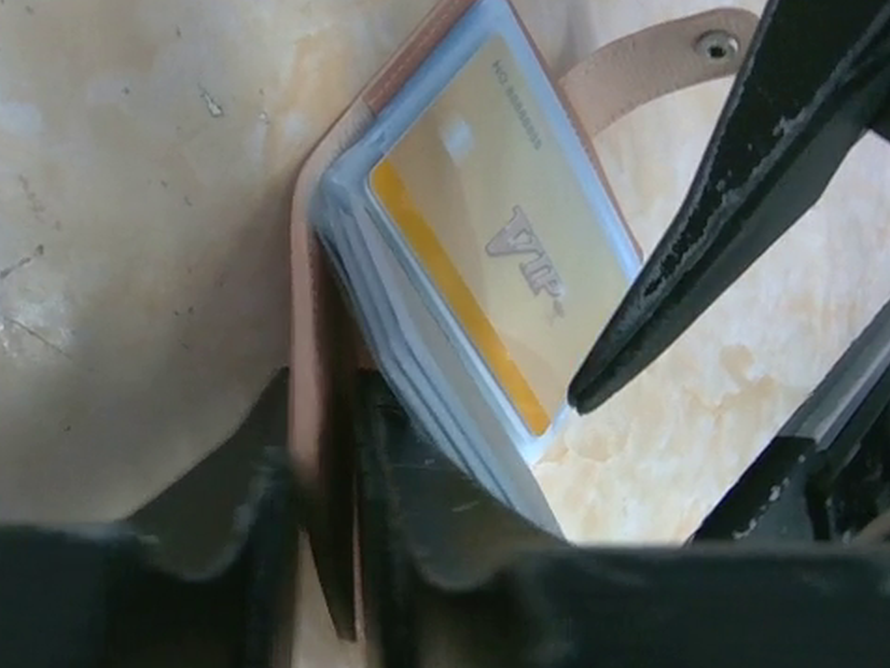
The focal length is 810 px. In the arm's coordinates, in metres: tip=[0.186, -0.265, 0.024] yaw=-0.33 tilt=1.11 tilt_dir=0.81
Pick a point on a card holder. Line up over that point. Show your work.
Card holder: at (680, 53)
Going straight down, the gripper lands at: (279, 387)
Offset right in the picture ~ 0.109 m
Offset up in the picture ~ 0.086 m
Picture right, in the arm's axes = (cos(yaw), sin(yaw)) = (cos(-0.33), sin(-0.33)) = (0.946, -0.324)
Picture up, in the arm's axes = (-sin(yaw), cos(yaw)) = (0.324, 0.946)
Move = offset right * picture right + offset up * picture up = 0.109 * (0.946, -0.324) + 0.086 * (0.324, 0.946) = (0.131, 0.046) m
New position = tip + move = (0.186, -0.265) + (0.131, 0.046) = (0.317, -0.219) m
Distance to move = sqrt(0.131**2 + 0.046**2) = 0.139 m
Already lined up (within 0.02 m)? 0.139 >= 0.02, so no
